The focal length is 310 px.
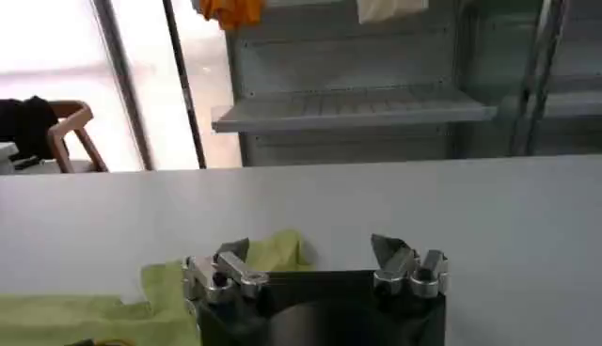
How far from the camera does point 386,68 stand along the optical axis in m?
1.257

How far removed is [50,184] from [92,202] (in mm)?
136

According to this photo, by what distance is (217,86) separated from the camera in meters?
1.540

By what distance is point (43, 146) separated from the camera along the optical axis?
5.016 feet

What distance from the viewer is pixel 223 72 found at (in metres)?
1.510

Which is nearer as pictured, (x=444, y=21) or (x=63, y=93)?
(x=444, y=21)

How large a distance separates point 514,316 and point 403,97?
40.06 inches

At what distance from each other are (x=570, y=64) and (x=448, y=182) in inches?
47.96

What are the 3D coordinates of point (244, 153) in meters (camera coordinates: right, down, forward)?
(-0.282, -0.118, 1.452)

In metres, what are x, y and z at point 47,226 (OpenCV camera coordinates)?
(-0.318, 0.058, 0.381)

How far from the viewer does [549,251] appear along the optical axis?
27.4 centimetres

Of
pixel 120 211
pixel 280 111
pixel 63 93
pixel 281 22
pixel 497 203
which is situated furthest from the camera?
pixel 63 93

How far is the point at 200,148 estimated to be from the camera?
975 millimetres

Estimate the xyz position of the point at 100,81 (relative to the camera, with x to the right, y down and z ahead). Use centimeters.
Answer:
(-111.2, -53.1, 167.7)

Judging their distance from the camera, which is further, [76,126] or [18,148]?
[18,148]

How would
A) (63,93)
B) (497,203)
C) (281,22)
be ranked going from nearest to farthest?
(497,203) → (281,22) → (63,93)

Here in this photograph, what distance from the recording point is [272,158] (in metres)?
1.451

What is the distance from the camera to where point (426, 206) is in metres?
0.357

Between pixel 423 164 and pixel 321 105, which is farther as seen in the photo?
pixel 321 105

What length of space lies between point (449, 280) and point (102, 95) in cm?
199.1

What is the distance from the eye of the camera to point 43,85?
172.7cm

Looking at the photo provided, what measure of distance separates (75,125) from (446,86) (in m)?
1.569

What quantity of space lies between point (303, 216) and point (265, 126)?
70.8 cm
